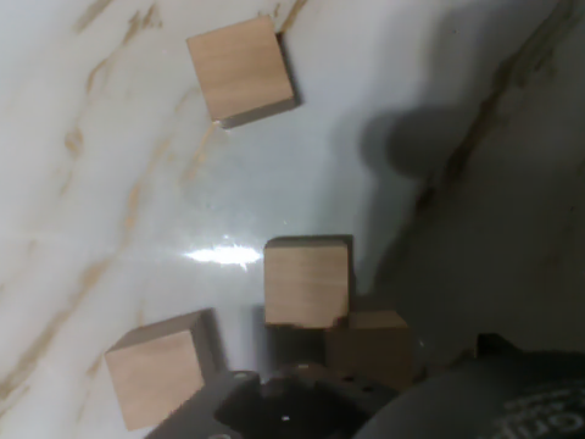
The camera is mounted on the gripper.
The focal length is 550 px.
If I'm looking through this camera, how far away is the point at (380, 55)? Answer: approximately 218 millimeters
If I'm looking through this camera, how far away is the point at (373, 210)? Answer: approximately 221 millimeters
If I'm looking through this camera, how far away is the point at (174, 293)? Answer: approximately 223 millimeters
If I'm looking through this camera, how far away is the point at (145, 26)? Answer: approximately 218 millimeters
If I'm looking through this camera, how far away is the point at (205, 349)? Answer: approximately 211 millimeters
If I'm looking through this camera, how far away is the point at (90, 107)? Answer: approximately 220 millimeters
